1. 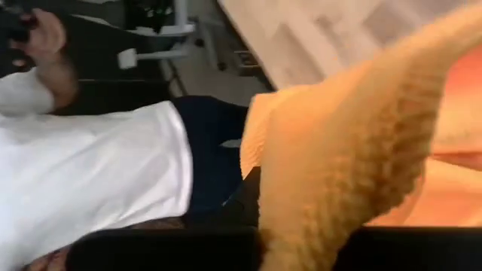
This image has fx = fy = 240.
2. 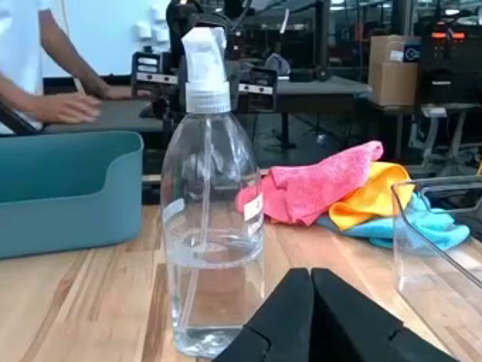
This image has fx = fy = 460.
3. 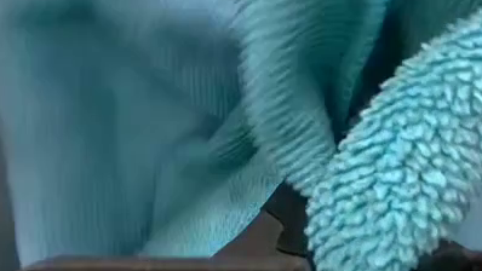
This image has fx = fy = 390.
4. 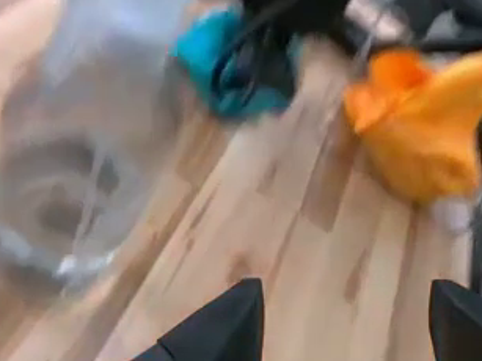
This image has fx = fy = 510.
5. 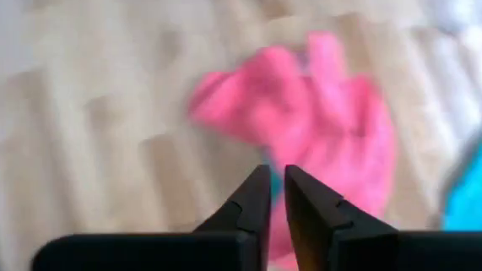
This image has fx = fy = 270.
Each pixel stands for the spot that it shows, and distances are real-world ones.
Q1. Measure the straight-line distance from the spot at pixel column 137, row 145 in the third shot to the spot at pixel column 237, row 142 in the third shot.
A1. 3.7 cm or so.

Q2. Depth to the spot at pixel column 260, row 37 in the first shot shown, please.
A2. 50.0 cm from the camera.

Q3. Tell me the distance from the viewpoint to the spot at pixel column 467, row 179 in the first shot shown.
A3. That's 24.5 cm.

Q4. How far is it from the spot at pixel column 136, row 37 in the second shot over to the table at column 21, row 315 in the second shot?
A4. 329.3 cm or so.

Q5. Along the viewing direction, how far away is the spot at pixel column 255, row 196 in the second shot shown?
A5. The camera is 34.9 cm from the spot at pixel column 255, row 196 in the second shot shown.

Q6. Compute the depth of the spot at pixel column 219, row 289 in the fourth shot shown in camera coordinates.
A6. About 41.6 cm.

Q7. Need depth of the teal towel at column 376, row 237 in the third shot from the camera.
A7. Estimated at 6.3 cm.

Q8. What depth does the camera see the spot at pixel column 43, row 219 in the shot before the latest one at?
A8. Approximately 31.5 cm.

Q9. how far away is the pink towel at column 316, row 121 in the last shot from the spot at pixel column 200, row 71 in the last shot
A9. Approximately 14.5 cm.

